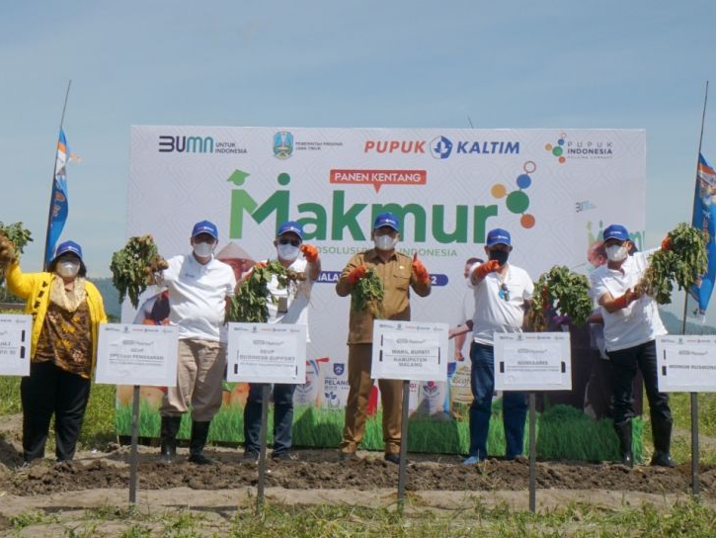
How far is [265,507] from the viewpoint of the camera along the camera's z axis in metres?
5.70

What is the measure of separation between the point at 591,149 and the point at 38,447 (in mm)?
5715

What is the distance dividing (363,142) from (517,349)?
3557 millimetres

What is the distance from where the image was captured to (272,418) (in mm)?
9196

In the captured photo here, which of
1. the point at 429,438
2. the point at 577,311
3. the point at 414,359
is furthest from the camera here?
the point at 429,438

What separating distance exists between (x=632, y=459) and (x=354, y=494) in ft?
10.6

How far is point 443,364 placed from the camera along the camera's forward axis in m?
6.16

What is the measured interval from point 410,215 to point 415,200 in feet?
0.50

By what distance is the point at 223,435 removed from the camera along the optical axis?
9.31 m

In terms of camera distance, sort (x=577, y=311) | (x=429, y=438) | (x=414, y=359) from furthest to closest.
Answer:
(x=429, y=438), (x=577, y=311), (x=414, y=359)

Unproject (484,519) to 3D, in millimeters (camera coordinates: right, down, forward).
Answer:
(780, 1545, 5750)

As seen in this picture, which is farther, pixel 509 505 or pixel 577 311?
pixel 577 311

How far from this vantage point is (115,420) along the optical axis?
32.1 ft

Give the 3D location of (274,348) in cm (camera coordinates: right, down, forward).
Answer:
(-55, 52, 609)

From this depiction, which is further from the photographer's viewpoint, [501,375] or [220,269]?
[220,269]

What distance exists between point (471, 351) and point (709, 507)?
2.68 meters

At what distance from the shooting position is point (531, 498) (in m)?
6.07

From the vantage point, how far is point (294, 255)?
821 centimetres

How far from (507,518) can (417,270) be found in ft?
9.65

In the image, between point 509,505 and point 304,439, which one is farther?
point 304,439

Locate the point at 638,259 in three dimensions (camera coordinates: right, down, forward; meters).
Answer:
(2.54, -0.08, 8.43)

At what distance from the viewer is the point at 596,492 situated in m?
6.94

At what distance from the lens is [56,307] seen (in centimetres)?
762
